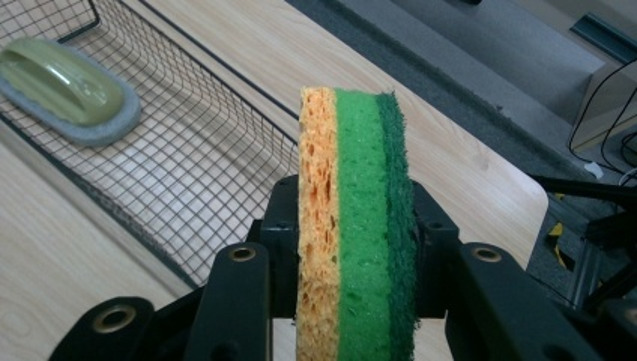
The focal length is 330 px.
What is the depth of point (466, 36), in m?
1.51
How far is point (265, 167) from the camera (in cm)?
35.7
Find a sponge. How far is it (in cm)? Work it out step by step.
Position in the image: (356, 244)
Opposite edges: (299, 223), (413, 223)
Size in the image = 413 − 299 = 114 px
True size ≈ 2.6 cm
Depth = focal length × true size / size in the image = 330 × 2.6 / 114 = 7.5 cm
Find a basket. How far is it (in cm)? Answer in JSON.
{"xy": [182, 179], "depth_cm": 33.1}
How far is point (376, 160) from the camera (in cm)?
7.8
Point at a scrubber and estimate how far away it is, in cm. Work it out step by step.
Position in the image: (56, 83)
Opposite edges: (46, 122), (88, 58)
Size in the image = √((88 − 46)² + (122 − 58)²) = 77 px
True size ≈ 7.6 cm
Depth = focal length × true size / size in the image = 330 × 7.6 / 77 = 32.6 cm
